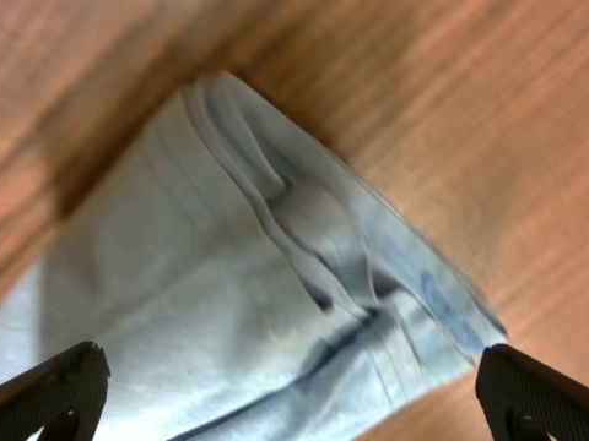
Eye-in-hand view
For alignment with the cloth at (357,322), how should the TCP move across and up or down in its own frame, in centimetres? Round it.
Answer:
right 2 cm, down 2 cm
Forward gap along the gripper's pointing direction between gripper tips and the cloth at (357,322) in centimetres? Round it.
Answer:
4 cm
